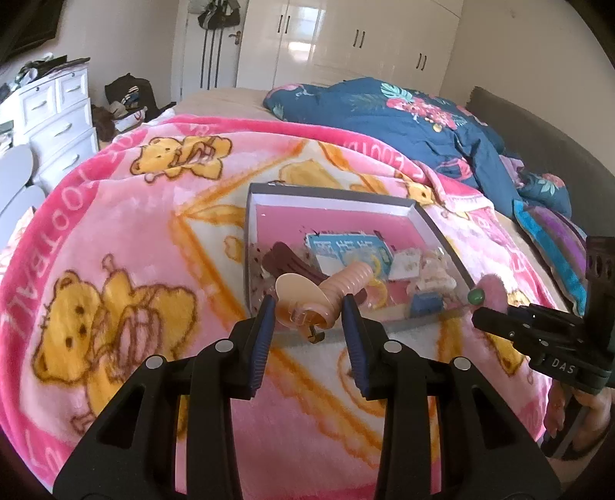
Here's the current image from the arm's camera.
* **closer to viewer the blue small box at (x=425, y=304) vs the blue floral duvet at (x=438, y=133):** the blue small box
